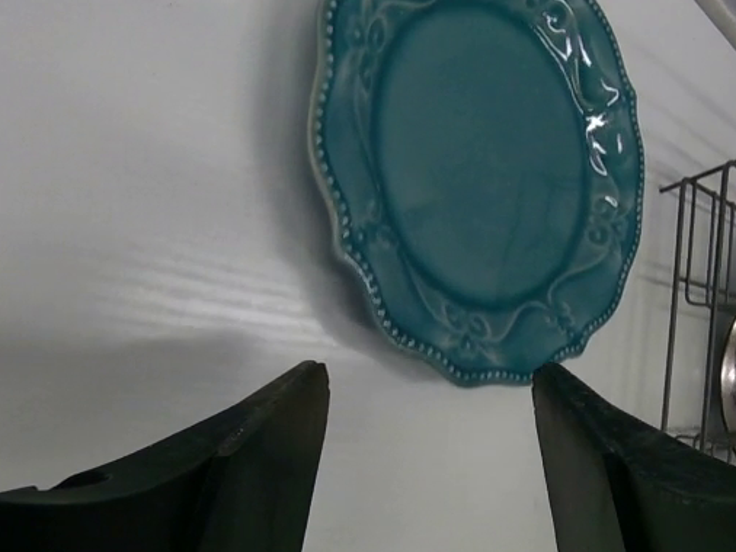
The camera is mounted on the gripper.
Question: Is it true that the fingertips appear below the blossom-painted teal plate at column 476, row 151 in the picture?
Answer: Yes.

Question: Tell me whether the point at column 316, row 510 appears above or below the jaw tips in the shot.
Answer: In the shot, the point at column 316, row 510 is below the jaw tips.

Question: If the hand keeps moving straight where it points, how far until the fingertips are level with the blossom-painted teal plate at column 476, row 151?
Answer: Roughly 0.130 m.

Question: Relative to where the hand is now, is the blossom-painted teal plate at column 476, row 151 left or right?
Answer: For the blossom-painted teal plate at column 476, row 151, it's right.

